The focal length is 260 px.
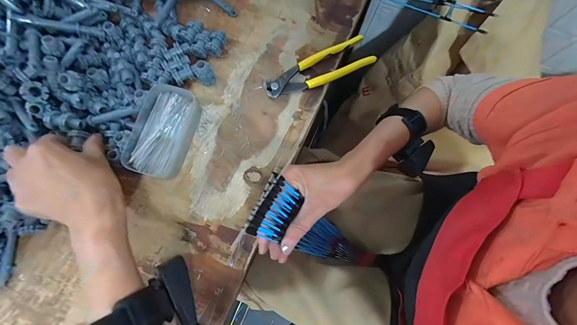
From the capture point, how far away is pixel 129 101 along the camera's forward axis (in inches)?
13.99

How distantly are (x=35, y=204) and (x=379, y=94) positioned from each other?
0.79m

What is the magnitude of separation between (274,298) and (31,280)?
1.015 feet

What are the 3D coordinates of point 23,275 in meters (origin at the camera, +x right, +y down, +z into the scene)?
(-0.329, 0.140, 0.322)

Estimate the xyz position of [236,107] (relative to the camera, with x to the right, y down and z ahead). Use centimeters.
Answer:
(-7.5, -7.9, 37.6)

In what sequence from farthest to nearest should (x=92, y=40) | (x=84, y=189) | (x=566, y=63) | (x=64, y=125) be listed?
(x=566, y=63)
(x=92, y=40)
(x=64, y=125)
(x=84, y=189)

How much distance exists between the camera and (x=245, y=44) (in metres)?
0.40

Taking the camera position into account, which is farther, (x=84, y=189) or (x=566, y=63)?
(x=566, y=63)

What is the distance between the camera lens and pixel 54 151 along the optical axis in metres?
0.26

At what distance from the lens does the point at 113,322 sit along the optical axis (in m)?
0.21

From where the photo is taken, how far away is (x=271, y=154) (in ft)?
1.17

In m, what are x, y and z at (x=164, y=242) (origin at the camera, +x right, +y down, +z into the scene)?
(-0.156, 0.100, 0.327)

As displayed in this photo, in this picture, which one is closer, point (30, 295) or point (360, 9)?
point (30, 295)

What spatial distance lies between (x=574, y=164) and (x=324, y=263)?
12.40 inches

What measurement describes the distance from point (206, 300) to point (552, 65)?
996mm

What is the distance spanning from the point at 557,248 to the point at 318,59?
0.32 metres

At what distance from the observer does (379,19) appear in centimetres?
76.1

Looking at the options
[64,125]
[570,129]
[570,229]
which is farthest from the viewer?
[64,125]

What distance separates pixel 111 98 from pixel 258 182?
23.2 centimetres

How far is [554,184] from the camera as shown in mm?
206

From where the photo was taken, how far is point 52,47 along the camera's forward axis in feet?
1.08

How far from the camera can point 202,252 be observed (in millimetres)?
326

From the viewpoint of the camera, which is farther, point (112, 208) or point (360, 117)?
point (360, 117)
